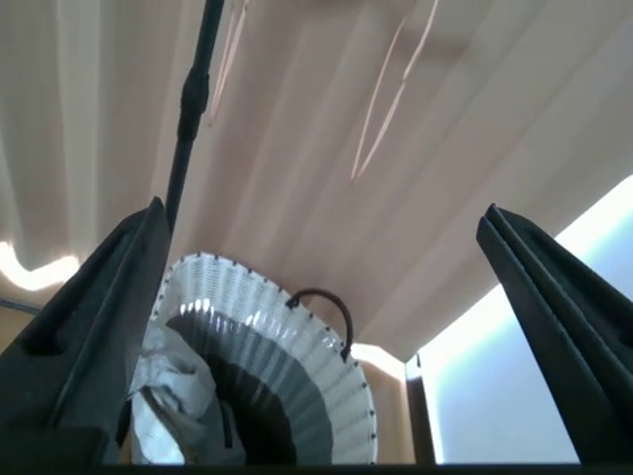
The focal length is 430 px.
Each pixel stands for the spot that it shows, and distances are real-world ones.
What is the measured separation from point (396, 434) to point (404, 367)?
8.60 inches

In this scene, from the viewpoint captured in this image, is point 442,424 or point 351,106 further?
point 442,424

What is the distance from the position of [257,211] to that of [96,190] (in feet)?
1.192

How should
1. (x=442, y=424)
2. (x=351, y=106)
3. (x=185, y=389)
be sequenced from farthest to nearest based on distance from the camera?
(x=442, y=424) → (x=351, y=106) → (x=185, y=389)

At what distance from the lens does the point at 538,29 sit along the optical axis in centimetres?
72.2

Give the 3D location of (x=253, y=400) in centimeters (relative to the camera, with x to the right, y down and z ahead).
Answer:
(-14.9, 38.8, 100.7)

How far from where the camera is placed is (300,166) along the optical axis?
0.904 metres

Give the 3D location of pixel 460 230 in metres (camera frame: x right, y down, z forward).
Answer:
(0.356, -0.017, 1.074)

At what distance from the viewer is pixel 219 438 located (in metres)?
0.956

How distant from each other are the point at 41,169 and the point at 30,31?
0.985ft

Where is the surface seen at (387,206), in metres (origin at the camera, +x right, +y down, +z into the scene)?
(0.165, -0.072, 1.018)

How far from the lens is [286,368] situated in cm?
88.5

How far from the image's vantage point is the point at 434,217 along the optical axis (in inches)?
41.29

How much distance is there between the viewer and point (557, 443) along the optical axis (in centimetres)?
85.4

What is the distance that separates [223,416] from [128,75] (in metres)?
0.773

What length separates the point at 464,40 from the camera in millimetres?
728

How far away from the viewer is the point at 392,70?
2.482 feet

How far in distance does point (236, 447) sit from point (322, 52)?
850 millimetres

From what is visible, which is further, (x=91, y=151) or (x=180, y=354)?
(x=91, y=151)

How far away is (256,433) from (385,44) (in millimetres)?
868

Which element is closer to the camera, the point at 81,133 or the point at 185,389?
the point at 185,389

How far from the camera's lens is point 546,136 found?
33.94 inches

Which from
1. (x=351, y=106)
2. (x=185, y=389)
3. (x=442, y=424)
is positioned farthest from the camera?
(x=442, y=424)
